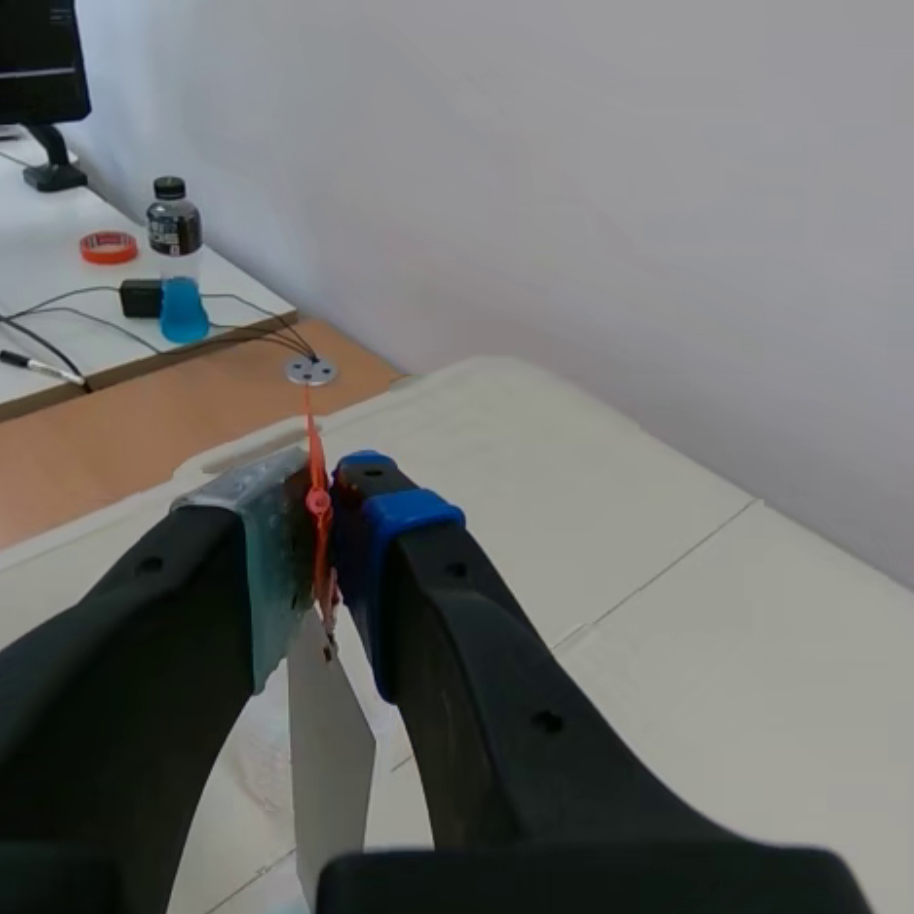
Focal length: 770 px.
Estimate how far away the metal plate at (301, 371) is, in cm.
110.9
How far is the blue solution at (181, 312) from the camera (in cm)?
108.3
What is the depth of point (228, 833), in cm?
36.2
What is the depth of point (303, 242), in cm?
116.0
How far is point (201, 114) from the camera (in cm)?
123.8
